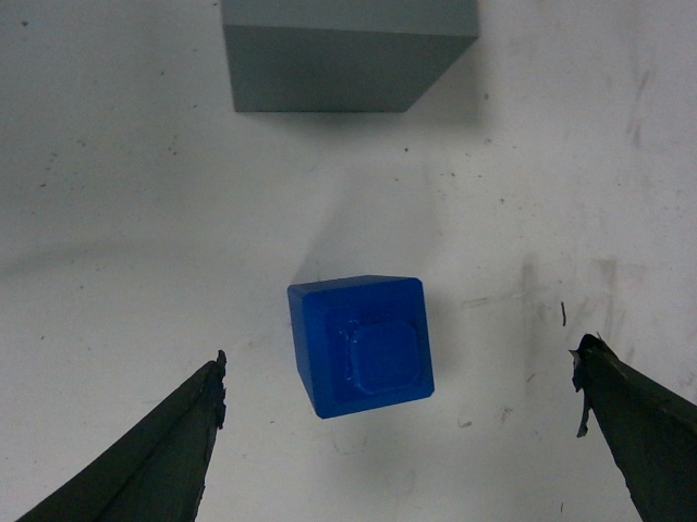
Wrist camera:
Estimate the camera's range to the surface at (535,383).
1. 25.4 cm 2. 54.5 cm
1.
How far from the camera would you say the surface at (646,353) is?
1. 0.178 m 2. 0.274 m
2.
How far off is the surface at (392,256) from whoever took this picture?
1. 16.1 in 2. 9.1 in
2.
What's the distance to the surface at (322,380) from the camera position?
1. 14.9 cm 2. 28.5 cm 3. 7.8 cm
1.
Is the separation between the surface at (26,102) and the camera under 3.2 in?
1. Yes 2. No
2.
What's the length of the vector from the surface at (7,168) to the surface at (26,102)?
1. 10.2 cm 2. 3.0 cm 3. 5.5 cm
2.
